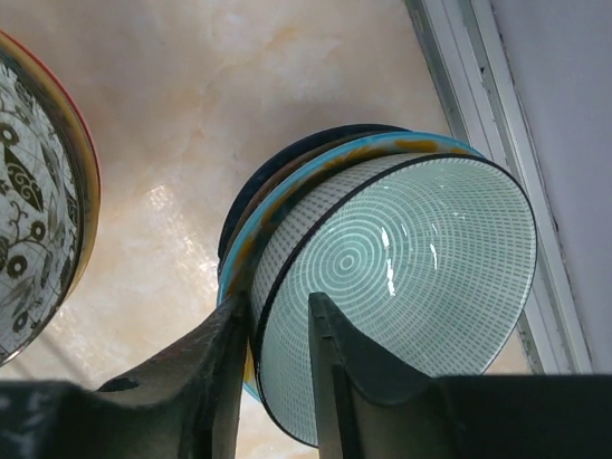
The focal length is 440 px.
Tool tip moves 2.2 cm along its heading. Still short of the leaf-patterned bowl near column 15, row 173 afterwards? Reply YES or NO. Answer: YES.
Sideways adjustment for the leaf-patterned bowl near column 15, row 173? Answer: My estimate is 9.7 cm to the left.
